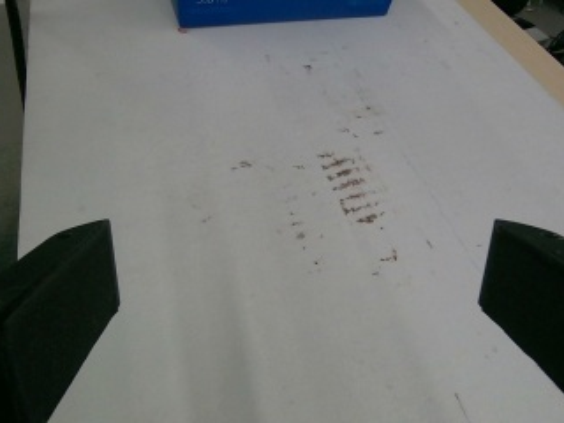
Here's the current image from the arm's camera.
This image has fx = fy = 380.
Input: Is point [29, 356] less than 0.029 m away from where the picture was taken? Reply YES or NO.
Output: NO
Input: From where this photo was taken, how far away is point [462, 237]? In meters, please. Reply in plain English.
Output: Maybe 0.292 m.
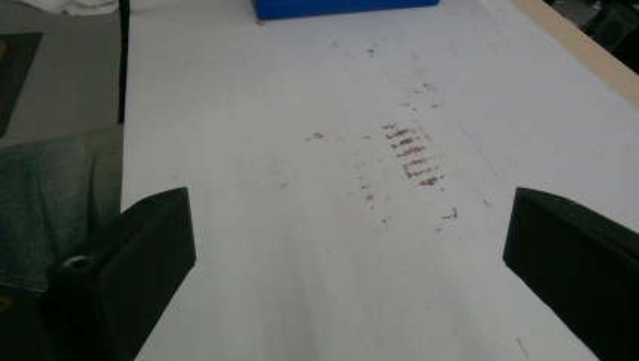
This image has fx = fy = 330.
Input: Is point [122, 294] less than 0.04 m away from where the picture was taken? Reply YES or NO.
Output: NO
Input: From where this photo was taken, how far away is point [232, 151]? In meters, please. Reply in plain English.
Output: Maybe 0.276 m.
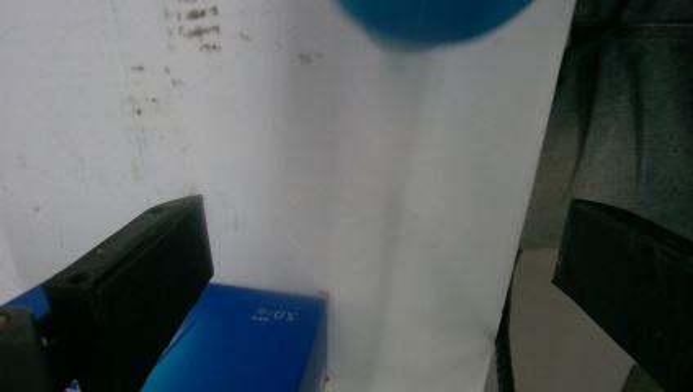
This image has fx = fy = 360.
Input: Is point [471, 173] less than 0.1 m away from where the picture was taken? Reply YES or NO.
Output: NO
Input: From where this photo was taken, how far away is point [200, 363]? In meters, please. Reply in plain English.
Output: Maybe 0.231 m.
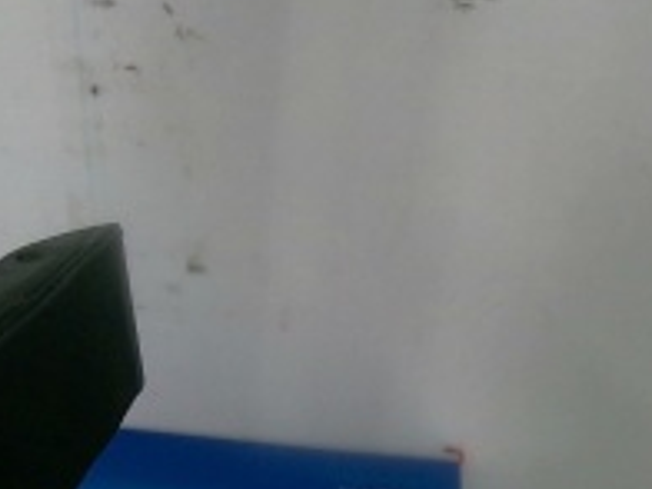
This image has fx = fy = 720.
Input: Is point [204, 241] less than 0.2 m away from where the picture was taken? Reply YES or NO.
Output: NO
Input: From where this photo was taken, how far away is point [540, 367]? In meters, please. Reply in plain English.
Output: Maybe 0.290 m.
